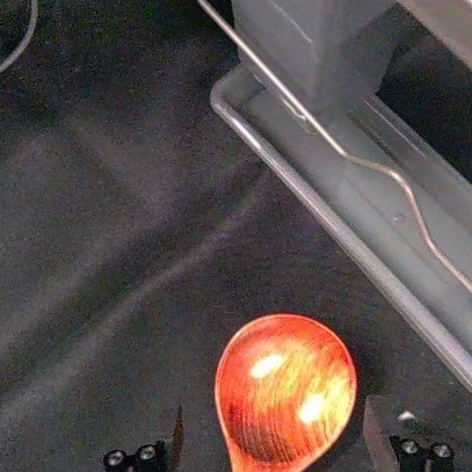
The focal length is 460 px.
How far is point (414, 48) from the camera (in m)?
0.272
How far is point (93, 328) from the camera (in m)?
0.237
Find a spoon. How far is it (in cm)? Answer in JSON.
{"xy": [285, 377], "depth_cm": 20.2}
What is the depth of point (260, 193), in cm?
25.0
